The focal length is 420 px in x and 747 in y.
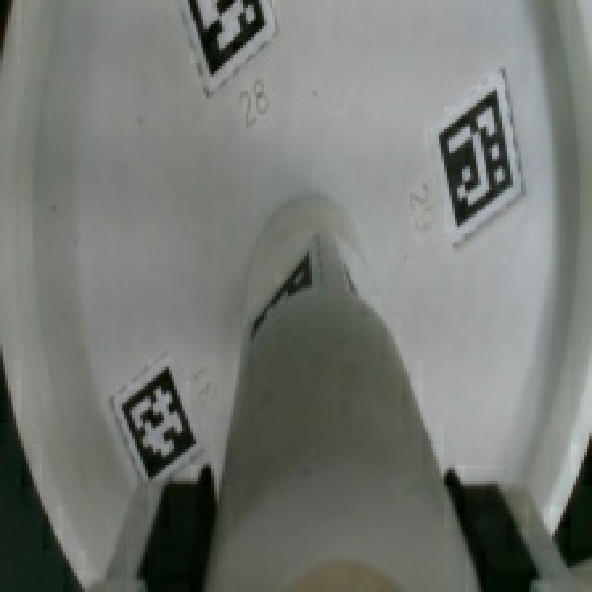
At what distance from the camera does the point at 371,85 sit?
0.447 ft

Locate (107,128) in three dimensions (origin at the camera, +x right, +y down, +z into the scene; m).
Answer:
(-0.064, -0.030, 0.138)

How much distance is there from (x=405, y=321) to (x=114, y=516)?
118 millimetres

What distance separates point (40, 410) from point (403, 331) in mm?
129

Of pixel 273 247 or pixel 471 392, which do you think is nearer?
pixel 273 247

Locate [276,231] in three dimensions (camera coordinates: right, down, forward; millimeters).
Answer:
(-8, -11, 135)

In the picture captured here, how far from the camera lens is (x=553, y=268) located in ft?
0.487

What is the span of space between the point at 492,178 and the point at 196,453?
0.120 m

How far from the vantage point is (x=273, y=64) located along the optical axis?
13.4 cm

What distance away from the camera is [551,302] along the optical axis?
15.0 centimetres

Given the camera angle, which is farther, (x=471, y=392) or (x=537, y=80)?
(x=471, y=392)

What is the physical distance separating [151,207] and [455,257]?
107 mm

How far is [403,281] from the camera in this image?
0.491 feet

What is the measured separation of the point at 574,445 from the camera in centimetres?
14.6

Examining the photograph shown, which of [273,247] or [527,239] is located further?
[527,239]

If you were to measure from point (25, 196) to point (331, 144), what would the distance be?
0.330 ft

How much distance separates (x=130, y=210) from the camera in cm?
14.3

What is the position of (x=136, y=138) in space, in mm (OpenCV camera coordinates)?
(-54, -28, 139)

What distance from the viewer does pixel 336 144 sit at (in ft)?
0.460

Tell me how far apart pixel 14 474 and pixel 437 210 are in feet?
0.555

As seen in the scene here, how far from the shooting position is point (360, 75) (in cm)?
13.5
